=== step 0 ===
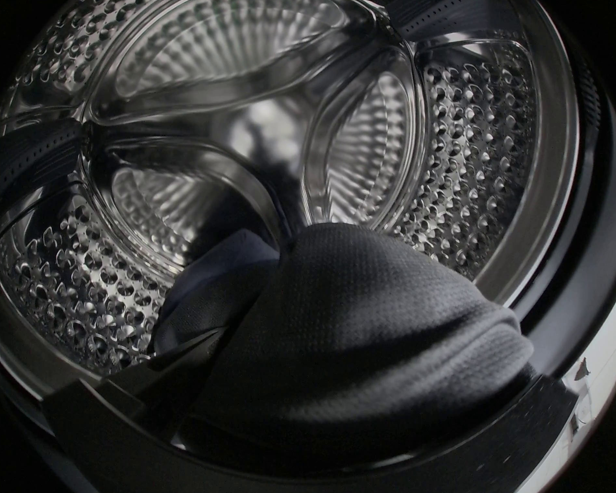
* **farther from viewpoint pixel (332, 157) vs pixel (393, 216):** pixel (393, 216)
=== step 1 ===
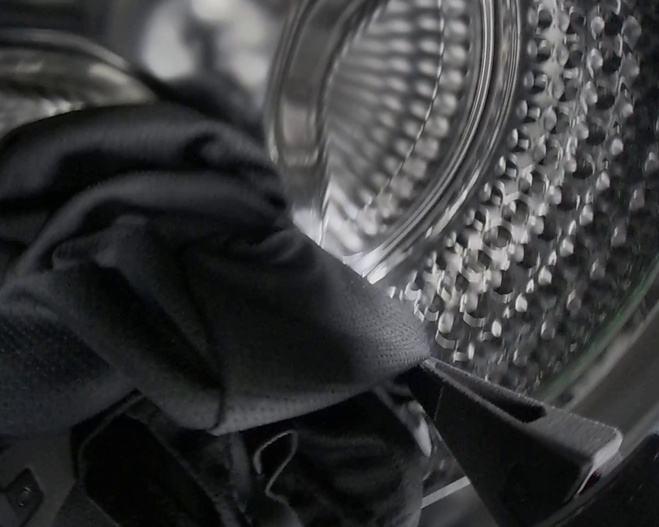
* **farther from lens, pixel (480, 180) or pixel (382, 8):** pixel (480, 180)
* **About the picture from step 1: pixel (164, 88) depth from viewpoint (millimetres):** 107
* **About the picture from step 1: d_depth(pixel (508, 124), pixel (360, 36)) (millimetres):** 76
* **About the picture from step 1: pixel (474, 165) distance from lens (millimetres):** 243
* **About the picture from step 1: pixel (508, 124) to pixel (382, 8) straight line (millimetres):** 152
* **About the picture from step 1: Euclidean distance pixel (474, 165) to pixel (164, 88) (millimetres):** 257
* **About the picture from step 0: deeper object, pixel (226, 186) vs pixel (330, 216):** pixel (330, 216)
